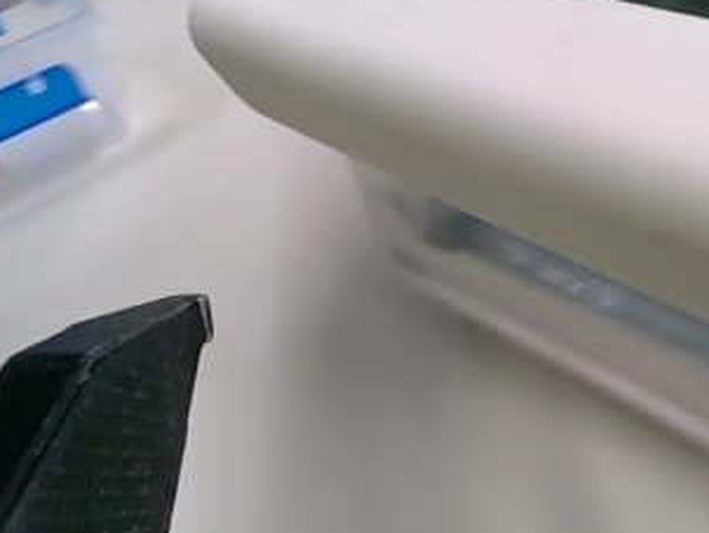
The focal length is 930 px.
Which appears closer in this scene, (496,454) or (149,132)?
(496,454)

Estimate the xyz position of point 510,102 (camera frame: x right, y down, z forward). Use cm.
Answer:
(1.8, -1.9, 10.6)

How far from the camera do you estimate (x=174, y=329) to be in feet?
0.315

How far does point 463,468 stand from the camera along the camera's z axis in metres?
0.263

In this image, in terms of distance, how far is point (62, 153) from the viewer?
495mm

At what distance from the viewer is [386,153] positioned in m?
0.134

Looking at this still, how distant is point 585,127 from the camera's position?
0.097m

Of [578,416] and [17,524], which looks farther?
[578,416]

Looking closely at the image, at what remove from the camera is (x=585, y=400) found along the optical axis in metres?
0.267

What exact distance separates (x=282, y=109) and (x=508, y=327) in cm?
14.6

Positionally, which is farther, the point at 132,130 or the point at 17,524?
the point at 132,130

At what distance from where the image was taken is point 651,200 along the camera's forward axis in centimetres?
9.0

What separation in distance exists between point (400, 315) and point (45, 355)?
0.244 metres

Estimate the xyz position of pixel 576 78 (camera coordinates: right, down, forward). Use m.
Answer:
(0.025, -0.021, 0.101)

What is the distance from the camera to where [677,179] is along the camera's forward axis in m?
0.088

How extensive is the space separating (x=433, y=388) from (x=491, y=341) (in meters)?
0.025

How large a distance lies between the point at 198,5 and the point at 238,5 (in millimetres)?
13

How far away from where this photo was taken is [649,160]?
0.090 metres

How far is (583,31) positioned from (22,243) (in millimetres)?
372

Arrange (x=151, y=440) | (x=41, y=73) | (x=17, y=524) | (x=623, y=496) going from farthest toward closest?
(x=41, y=73) → (x=623, y=496) → (x=151, y=440) → (x=17, y=524)

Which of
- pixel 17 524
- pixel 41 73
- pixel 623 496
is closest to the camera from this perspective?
pixel 17 524

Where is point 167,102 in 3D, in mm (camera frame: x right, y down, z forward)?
(-98, -88, 513)
